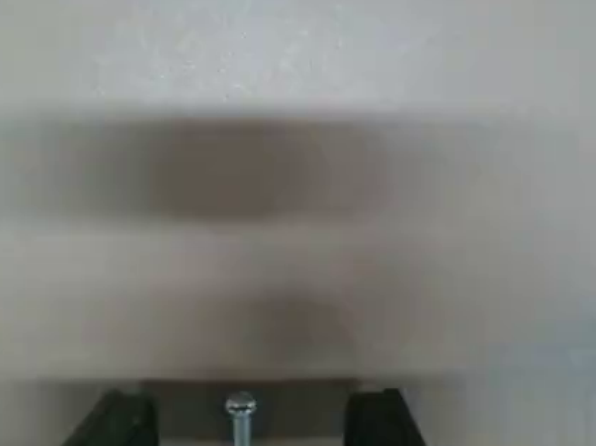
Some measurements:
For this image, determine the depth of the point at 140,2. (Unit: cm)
In camera coordinates, the point at 140,2 has a depth of 14.6 centimeters.
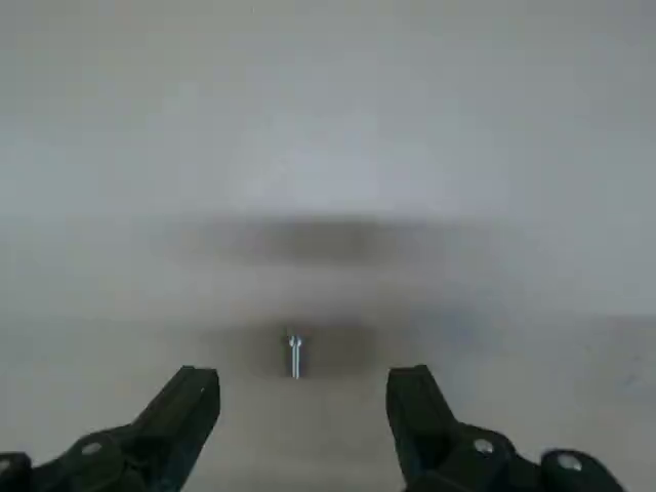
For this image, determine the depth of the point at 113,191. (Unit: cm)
In camera coordinates, the point at 113,191 has a depth of 26.3 centimeters.
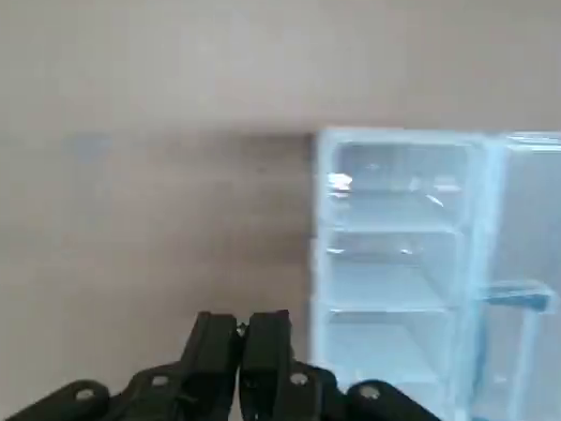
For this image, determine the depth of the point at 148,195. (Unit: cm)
In camera coordinates, the point at 148,195 has a depth of 36.3 centimeters.
